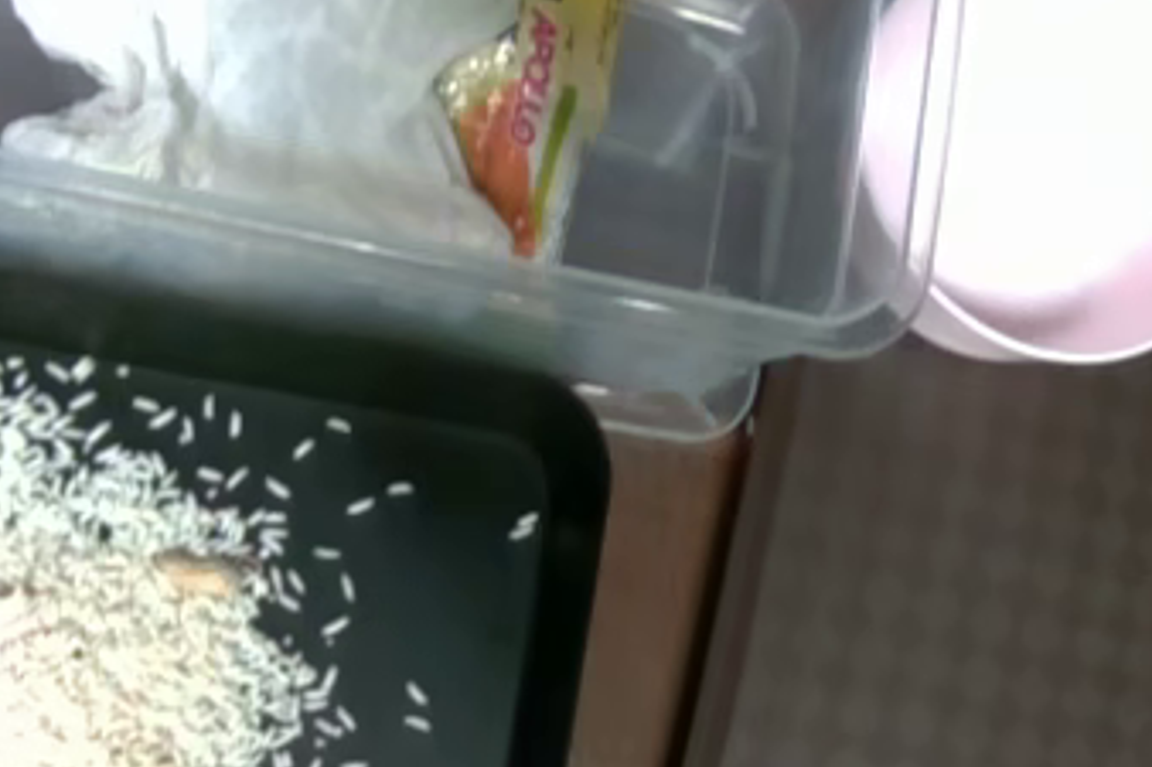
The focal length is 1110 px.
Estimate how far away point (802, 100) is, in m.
0.31
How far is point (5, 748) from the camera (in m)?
0.27
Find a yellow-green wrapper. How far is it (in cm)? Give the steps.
Pixel: (533, 69)
Edge pixels: (484, 52), (609, 97)
Span in pixels = √((609 − 484)² + (97 − 52)²) = 133 px
True span ≈ 3.3 cm
Distance = focal length × true span ÷ span in pixels = 1110 × 3.3 ÷ 133 = 27.5 cm
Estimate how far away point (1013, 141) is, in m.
0.34
